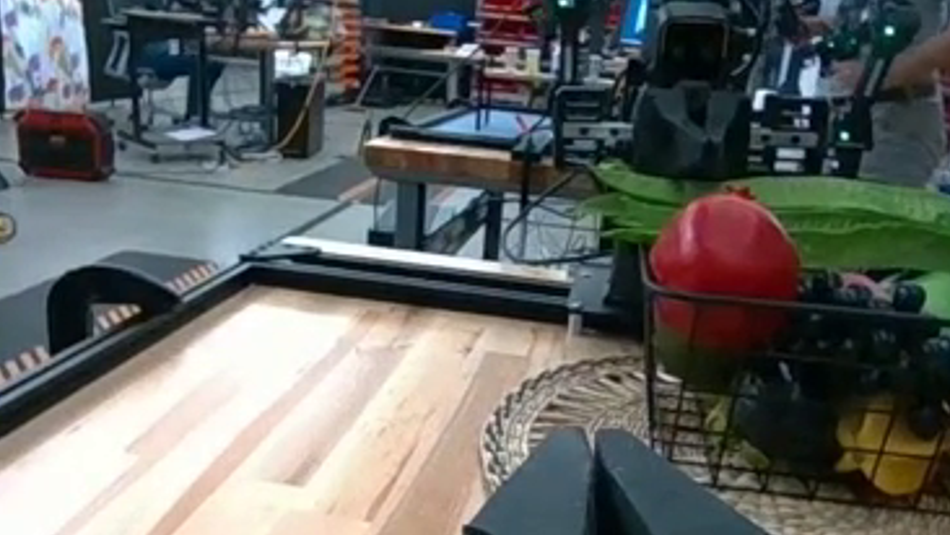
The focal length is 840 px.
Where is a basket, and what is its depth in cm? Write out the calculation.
Location: (860, 393)
Endpoints: (920, 276), (920, 510)
Size in pixels = 510 - 276 = 234 px
Real size: about 13.6 cm
Depth = focal length * real size / size in pixels = 840 * 13.6 / 234 = 48.8 cm
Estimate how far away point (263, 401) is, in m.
0.561
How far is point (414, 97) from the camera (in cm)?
534.1
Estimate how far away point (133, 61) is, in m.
5.219
